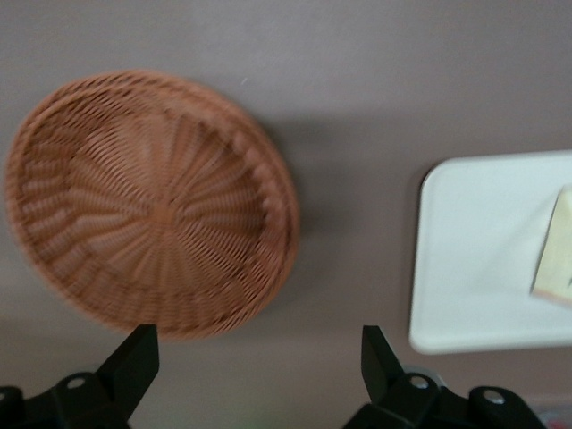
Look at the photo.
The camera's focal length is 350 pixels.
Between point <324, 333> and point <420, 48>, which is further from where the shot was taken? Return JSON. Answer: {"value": "point <324, 333>"}
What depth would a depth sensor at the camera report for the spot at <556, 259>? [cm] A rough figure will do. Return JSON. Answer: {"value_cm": 43}
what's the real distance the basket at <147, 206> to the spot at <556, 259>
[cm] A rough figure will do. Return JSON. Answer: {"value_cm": 50}
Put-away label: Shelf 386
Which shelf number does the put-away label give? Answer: The label gives shelf 386.
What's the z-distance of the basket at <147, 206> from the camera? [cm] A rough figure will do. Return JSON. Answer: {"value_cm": 39}
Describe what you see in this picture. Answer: A round brown woven basket sits on a plain grey surface to the left of a white tray with a pale yellow item on it, with two black gripper fingers at the bottom edge.
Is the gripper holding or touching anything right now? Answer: No, the gripper's jaws are open and nothing is between them.
